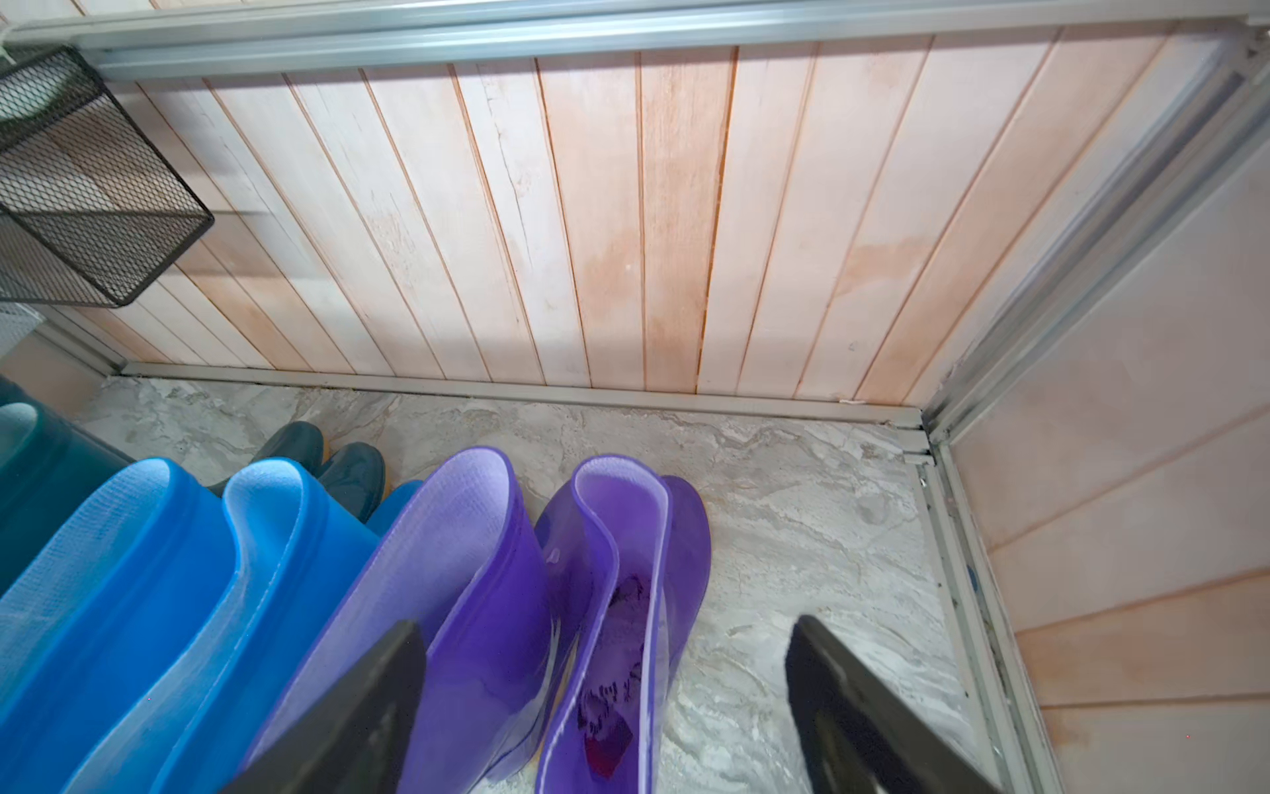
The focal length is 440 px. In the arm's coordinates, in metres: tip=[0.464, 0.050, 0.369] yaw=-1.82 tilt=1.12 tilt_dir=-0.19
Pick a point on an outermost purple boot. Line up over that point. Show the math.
Outermost purple boot: pixel (460, 560)
Going straight down, the gripper lands at: (659, 731)
Gap right in the picture ≈ -0.090 m
Gap up in the picture ≈ 0.055 m
Picture right, in the arm's axes = (cos(yaw), sin(yaw)) = (cos(-1.82), sin(-1.82)) = (-0.247, -0.969)
Picture up, in the arm's axes = (-sin(yaw), cos(yaw)) = (0.969, -0.247)
Move = gap right * picture right + gap up * picture up = -0.090 * (-0.247, -0.969) + 0.055 * (0.969, -0.247) = (0.076, 0.074) m
Target = tip + move = (0.464, 0.050) + (0.076, 0.074) = (0.540, 0.124) m
Distance to move = sqrt(0.076^2 + 0.074^2) = 0.106 m
Already lined up (within 0.02 m)? 0.106 >= 0.02, so no
